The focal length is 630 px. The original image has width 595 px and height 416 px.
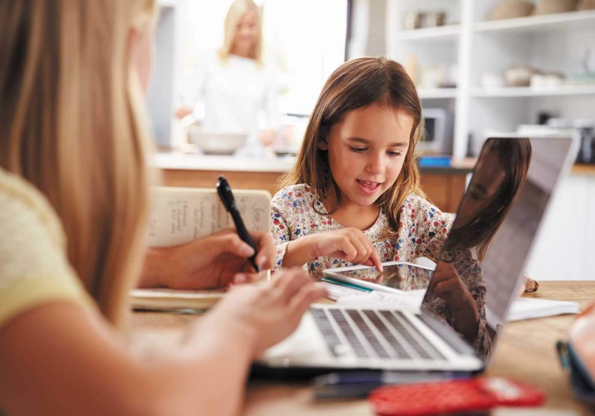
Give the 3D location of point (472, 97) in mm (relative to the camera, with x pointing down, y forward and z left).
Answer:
(-759, 4363, -1201)

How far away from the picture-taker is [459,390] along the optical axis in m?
0.51

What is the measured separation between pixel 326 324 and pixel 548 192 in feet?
0.90

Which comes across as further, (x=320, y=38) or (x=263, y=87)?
(x=320, y=38)

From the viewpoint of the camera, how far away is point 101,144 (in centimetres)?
53

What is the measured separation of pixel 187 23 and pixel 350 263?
3762 mm

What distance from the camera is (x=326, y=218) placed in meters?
1.56

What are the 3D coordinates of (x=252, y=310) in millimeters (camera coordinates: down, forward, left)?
(92, 569, 40)

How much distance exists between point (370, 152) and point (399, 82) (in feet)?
0.66

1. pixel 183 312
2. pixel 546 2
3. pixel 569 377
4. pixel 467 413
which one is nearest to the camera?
pixel 467 413

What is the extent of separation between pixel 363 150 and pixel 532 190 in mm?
771

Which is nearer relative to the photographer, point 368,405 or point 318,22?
point 368,405

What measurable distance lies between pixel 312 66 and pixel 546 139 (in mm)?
4588

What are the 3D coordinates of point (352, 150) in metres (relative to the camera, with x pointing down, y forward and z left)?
(-0.14, 1.48, -0.13)

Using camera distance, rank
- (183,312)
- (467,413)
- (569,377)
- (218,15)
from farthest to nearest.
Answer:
(218,15) > (183,312) > (569,377) > (467,413)

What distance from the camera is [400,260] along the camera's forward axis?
1483mm

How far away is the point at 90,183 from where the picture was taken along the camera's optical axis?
1.70ft

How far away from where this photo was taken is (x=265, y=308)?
59 centimetres

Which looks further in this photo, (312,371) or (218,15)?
(218,15)

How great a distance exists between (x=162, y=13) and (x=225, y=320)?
4.61 meters

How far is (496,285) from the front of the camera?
29.2 inches

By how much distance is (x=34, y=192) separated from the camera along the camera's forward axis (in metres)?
0.44

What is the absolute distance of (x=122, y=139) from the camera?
535mm
